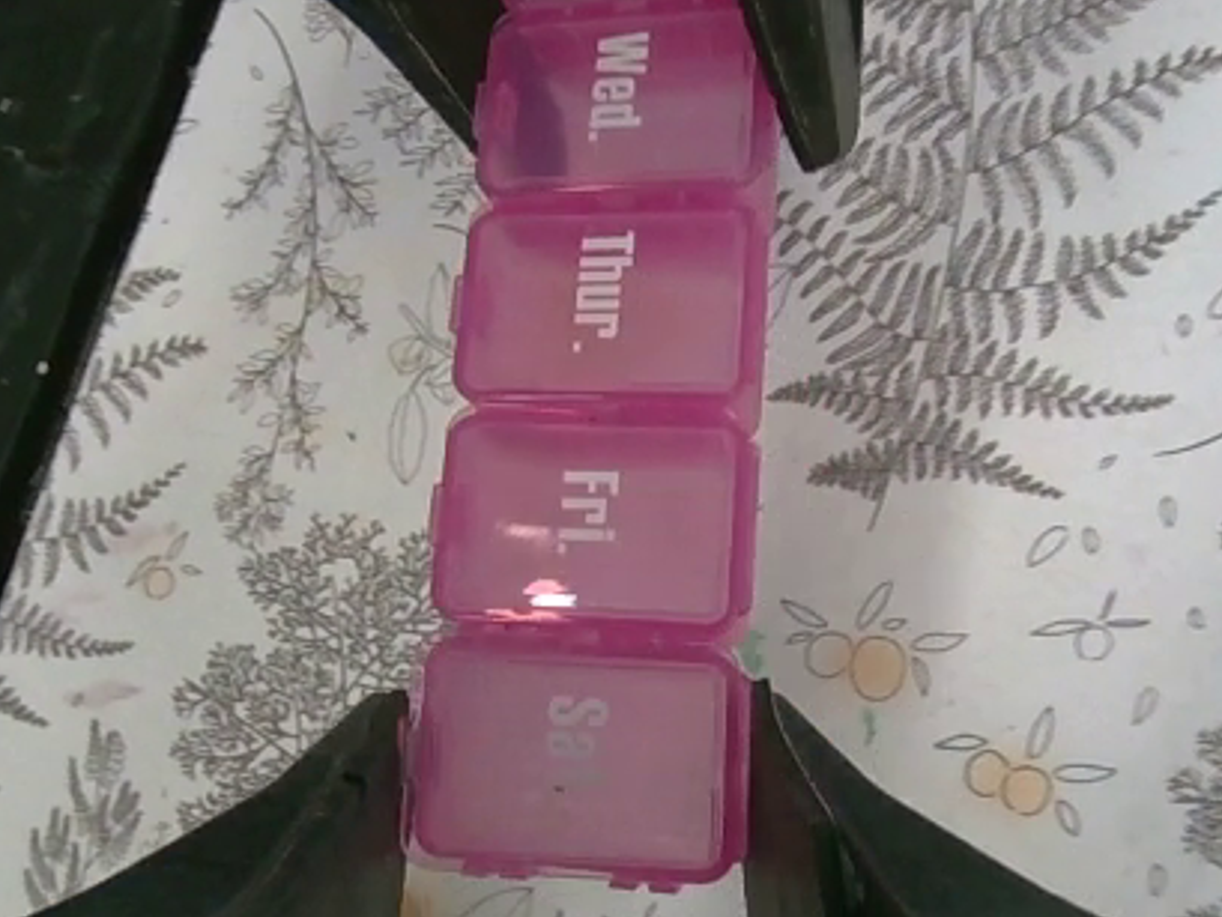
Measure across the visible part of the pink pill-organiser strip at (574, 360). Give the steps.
Actual size ≈ 3.9 cm
Edge pixels: (455, 355), (760, 370)
Size in pixels = √((760 - 455)² + (370 - 355)²) = 305 px
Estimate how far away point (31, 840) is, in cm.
27.0
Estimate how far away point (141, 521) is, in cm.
27.3
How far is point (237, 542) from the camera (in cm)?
26.7
